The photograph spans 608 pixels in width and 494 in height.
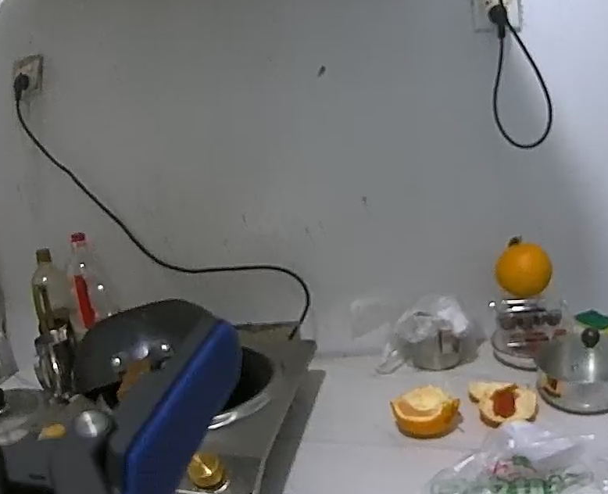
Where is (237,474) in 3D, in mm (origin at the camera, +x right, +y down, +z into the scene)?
(-83, 243, 475)

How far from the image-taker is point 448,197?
2.739 ft

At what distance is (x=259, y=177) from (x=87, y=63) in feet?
1.50

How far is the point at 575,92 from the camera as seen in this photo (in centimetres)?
76.2

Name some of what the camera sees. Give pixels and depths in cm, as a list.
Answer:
- small steel pot (583, 374): 55.0 cm

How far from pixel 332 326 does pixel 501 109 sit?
51.7 cm

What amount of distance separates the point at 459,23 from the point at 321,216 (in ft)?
1.43

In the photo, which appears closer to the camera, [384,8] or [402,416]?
[402,416]

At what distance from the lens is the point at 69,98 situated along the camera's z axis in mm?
907

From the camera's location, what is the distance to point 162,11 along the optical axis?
847 millimetres

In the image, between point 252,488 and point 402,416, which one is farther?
point 402,416

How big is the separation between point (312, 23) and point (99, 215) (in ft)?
1.88

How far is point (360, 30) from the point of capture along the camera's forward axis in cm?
80.2

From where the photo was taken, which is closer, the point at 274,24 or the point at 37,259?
the point at 274,24

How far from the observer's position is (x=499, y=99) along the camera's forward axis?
2.587ft

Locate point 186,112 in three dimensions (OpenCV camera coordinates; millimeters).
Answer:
(-233, -247, 875)

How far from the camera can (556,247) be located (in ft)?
2.70

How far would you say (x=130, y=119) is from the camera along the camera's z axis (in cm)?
89.5
